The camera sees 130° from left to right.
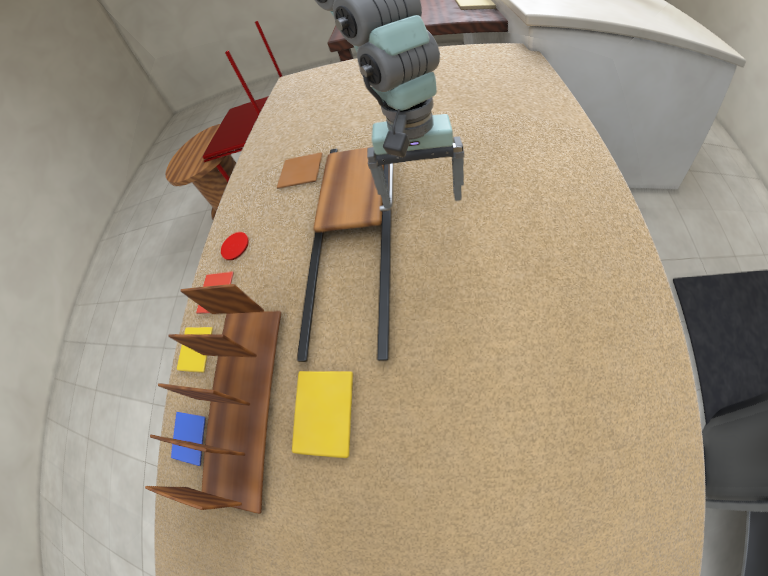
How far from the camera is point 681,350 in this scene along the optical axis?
0.39m

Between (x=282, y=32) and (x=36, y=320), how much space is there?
3.04 metres

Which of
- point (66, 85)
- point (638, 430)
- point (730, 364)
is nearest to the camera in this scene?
point (638, 430)

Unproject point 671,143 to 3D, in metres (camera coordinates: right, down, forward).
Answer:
(1.323, -0.665, 1.061)

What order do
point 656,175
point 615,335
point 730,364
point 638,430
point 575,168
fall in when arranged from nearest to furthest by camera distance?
point 638,430 < point 615,335 < point 575,168 < point 730,364 < point 656,175

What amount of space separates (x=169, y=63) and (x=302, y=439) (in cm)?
371.9

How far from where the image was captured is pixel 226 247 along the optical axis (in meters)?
0.67

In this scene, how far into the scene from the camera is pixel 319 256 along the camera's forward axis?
23.72 inches

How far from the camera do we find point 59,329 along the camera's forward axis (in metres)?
1.69

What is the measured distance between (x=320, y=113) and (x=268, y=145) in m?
0.17

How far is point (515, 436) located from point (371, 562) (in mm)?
268

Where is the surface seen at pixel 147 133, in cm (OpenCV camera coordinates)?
(-238.8, -156.0, 259.0)

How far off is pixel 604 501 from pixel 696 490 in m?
0.17

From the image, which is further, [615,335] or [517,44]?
[517,44]

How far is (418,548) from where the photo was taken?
360 millimetres

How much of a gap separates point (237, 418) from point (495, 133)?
76.8 cm

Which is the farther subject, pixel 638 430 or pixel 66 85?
pixel 66 85

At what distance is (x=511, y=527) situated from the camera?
0.35 metres

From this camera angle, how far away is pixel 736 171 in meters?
1.27

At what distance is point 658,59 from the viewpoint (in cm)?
74.5

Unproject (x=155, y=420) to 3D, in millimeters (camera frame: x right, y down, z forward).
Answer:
(-1108, 642, 1296)

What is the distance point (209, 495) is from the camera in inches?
14.87
